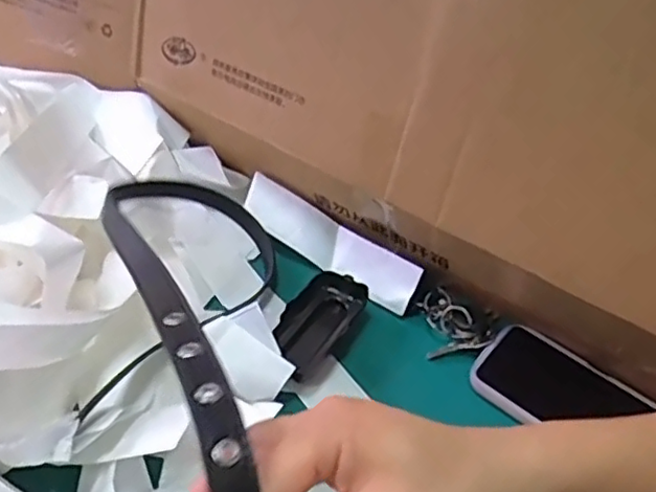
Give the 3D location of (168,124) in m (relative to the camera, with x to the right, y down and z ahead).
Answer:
(-0.165, -0.127, 0.674)

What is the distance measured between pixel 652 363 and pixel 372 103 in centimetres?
29.0

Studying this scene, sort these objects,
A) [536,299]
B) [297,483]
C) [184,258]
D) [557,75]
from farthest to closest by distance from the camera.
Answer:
[184,258] → [536,299] → [557,75] → [297,483]

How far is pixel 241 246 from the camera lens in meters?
0.617

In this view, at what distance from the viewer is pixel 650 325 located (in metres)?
0.449

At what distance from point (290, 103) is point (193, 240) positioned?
157 mm

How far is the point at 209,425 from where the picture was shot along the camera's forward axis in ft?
0.799

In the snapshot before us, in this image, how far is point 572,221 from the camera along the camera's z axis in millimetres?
458

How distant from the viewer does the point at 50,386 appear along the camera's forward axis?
1.554 ft

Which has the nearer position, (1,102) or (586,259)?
(586,259)

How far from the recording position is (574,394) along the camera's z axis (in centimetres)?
51.4

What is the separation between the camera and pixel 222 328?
501 mm

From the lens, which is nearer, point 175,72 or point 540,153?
point 540,153

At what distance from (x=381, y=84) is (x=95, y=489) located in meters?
0.353

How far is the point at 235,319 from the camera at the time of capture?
0.503 m

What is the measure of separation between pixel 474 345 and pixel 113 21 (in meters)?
0.473

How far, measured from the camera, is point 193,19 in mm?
604

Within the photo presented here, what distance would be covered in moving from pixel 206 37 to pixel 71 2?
173mm

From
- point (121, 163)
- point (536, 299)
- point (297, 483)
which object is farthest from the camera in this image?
point (121, 163)

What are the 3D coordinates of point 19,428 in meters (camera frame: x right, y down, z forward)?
(-0.206, 0.122, 0.435)

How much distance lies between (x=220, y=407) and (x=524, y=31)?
333 millimetres

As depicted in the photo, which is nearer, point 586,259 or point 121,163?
point 586,259

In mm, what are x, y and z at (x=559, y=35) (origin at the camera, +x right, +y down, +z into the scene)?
(156, -142, 435)
